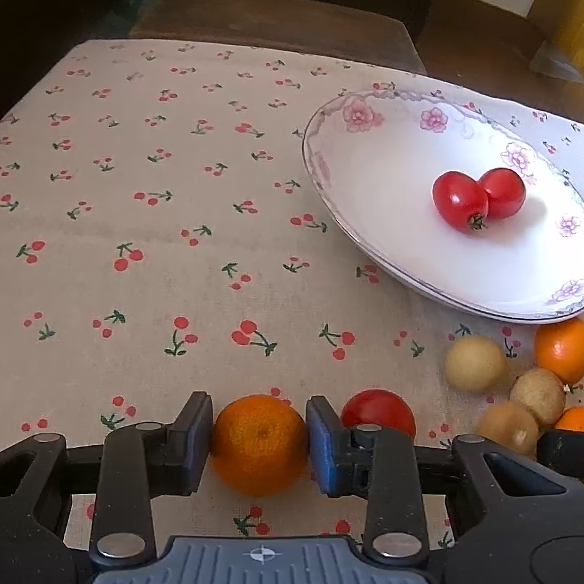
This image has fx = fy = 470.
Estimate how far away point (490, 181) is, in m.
0.240
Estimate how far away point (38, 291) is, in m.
0.189
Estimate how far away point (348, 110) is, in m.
0.262
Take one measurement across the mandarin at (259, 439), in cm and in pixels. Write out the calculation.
Actual size ~ 3.3 cm
Opposite edges: (259, 394), (259, 498)
Apparent size = 498 - 394 = 104 px
